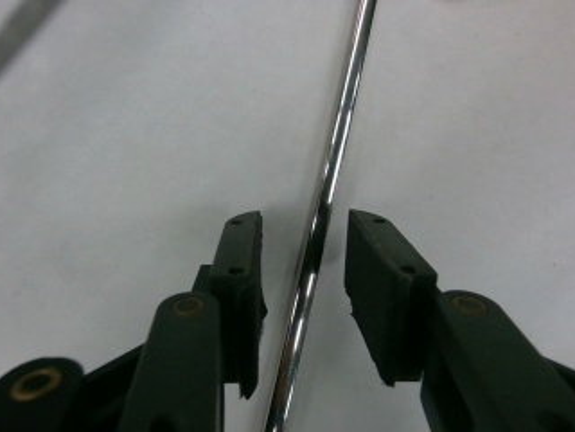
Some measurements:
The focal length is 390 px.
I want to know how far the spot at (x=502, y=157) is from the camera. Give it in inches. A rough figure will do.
About 5 in.

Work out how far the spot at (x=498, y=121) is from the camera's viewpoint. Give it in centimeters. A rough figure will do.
About 12 cm.

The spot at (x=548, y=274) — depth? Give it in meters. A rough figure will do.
About 0.13 m.

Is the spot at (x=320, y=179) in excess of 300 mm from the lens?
Nope.

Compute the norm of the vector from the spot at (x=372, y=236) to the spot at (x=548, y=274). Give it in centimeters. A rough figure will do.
About 8 cm.

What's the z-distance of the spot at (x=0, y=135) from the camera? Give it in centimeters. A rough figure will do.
About 11 cm.

